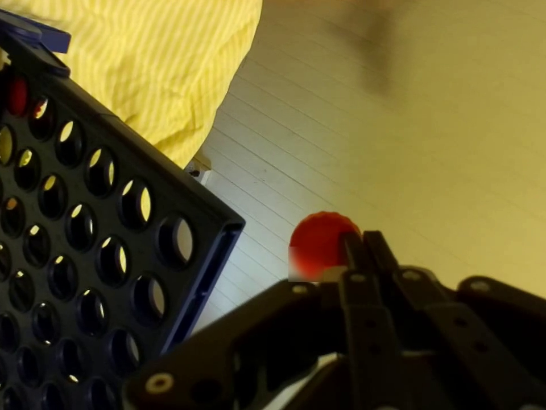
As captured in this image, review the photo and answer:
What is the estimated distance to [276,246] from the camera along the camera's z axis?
172.4 cm

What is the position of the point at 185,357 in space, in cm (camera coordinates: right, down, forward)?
(-1.9, 3.4, 9.3)

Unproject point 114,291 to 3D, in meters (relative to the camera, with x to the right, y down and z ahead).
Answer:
(-0.082, 0.045, 0.221)

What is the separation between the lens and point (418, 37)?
134.1cm

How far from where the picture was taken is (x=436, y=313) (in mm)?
100

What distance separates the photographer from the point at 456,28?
1283mm

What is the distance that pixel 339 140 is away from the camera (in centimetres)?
152.3

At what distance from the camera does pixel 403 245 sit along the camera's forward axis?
4.802ft

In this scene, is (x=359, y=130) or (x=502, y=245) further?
(x=359, y=130)

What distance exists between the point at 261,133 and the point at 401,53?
1.970 feet

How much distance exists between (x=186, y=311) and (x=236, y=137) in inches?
62.16

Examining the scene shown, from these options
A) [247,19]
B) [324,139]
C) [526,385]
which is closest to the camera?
[526,385]

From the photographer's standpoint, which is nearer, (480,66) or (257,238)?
(480,66)

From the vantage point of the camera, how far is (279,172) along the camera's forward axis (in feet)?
5.464

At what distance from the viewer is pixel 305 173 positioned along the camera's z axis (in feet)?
5.280

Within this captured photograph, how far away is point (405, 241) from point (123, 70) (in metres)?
1.263

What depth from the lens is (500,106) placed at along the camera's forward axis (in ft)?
4.133

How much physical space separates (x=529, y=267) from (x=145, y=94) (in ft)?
4.302

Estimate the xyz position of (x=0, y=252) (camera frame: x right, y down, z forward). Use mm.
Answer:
(-187, 33, 294)

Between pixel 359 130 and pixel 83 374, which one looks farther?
pixel 359 130

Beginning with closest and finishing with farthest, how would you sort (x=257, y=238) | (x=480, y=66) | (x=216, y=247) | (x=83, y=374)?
(x=216, y=247) < (x=83, y=374) < (x=480, y=66) < (x=257, y=238)

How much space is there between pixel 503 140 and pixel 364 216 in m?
0.513

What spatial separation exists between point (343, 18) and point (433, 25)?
30.4 cm
